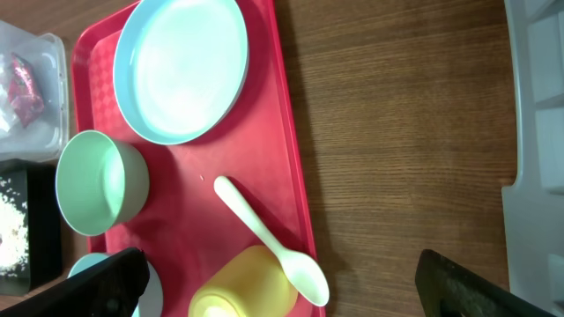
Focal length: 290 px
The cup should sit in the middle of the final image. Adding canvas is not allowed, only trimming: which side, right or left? Right
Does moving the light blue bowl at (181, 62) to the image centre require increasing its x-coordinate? Yes
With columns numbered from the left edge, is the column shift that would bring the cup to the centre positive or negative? Positive
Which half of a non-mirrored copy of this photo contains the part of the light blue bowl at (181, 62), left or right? Left
